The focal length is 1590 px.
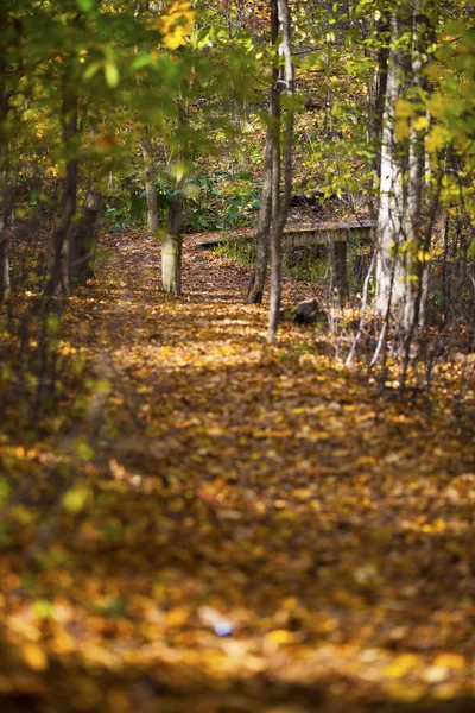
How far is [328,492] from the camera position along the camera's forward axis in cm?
1097

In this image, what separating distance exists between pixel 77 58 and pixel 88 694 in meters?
5.76

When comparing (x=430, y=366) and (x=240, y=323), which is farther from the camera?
(x=240, y=323)

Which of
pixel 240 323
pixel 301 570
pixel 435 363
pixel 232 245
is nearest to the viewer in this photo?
pixel 301 570

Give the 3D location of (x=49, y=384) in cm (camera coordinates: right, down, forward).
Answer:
(-139, 21, 1177)

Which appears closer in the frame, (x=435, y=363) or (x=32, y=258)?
(x=435, y=363)

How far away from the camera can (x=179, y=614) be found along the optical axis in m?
7.35

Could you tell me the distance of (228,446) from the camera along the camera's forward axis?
12078 millimetres

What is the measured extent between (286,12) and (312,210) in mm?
22354

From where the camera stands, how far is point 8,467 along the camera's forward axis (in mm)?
9242

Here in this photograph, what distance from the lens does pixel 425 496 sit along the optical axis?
1110cm

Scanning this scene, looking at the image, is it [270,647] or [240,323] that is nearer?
[270,647]

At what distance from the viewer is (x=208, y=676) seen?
21.0ft

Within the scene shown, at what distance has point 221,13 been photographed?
171ft

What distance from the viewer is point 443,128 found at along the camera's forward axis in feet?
39.3

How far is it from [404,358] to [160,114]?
14.9 ft

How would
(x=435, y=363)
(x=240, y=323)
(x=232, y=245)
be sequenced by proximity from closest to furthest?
(x=435, y=363) → (x=240, y=323) → (x=232, y=245)

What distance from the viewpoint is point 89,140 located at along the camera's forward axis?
2167cm

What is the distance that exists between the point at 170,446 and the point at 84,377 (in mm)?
2328

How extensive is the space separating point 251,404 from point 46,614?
24.2 feet

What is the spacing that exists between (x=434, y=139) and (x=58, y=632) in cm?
623

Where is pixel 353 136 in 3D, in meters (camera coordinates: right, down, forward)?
(2.77, -5.26, 37.97)

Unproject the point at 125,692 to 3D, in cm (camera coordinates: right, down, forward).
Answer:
(-42, 125, 591)
